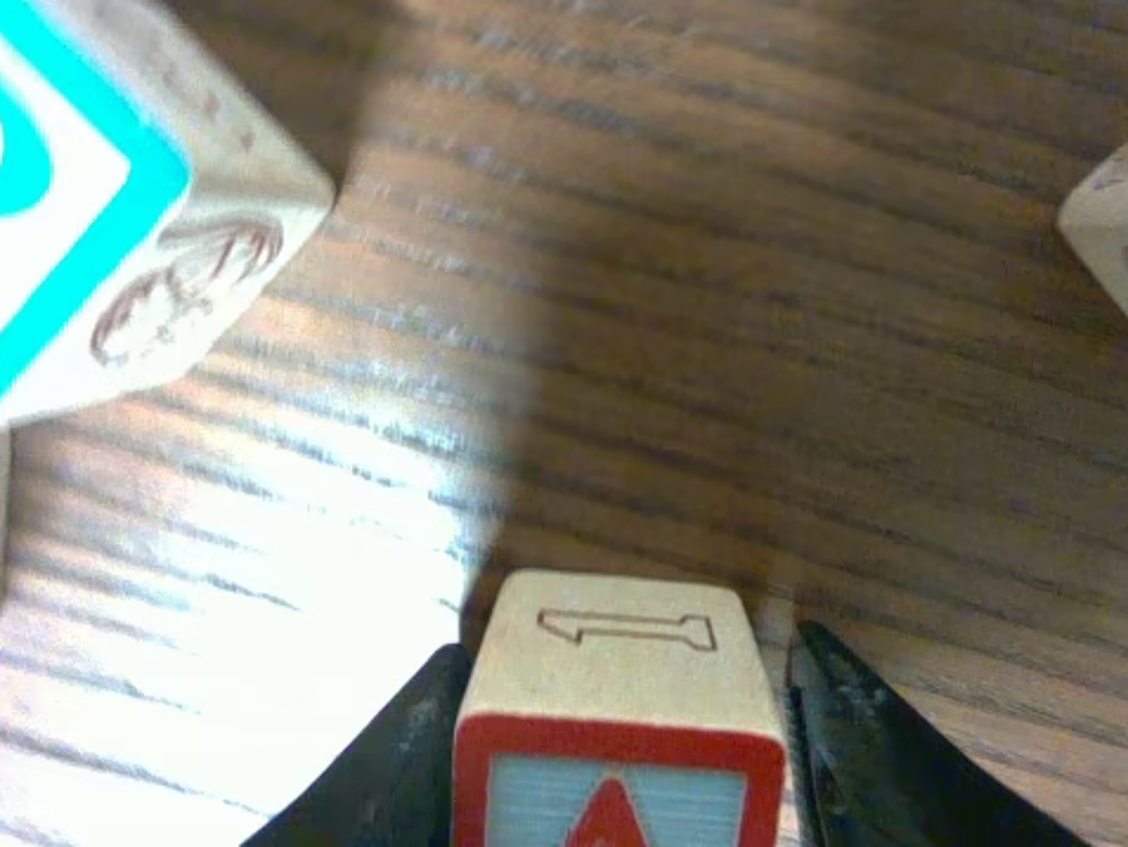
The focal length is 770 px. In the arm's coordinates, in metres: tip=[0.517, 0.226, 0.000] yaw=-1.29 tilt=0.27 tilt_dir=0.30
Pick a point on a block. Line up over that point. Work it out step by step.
Block: at (620, 744)
Going straight down, the gripper lands at: (608, 699)
Offset right in the picture ≈ 0.002 m
Offset up in the picture ≈ 0.009 m (measured in the arm's xy plane; from this camera angle, the point appears below the landing spot)
Picture right, in the arm's axes = (cos(yaw), sin(yaw)) = (cos(-1.29), sin(-1.29)) = (0.277, -0.961)
Picture up, in the arm's axes = (-sin(yaw), cos(yaw)) = (0.961, 0.277)
Move = offset right · picture right + offset up · picture up = 0.002 · (0.277, -0.961) + 0.009 · (0.961, 0.277) = (0.009, 0.001) m
New position = tip + move = (0.517, 0.226) + (0.009, 0.001) = (0.526, 0.227) m
Distance to move = √(0.009² + 0.001²) = 0.009 m
Already lined up (within 0.02 m)? 0.009 < 0.02, so yes
